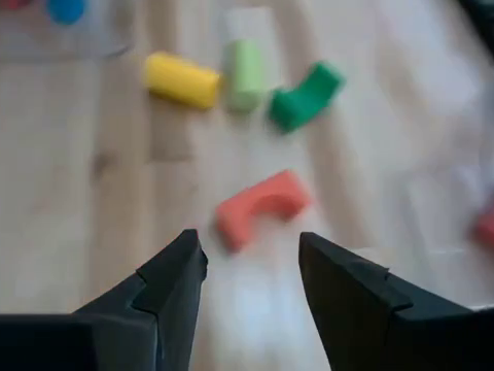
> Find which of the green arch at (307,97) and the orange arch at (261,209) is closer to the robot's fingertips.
The orange arch.
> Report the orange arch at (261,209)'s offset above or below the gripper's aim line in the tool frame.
Down by 42 mm.
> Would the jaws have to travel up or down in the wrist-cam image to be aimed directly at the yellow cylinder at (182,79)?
Up.
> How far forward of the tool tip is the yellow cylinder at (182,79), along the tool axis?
Around 194 mm.
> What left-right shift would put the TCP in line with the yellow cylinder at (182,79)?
Left by 43 mm.
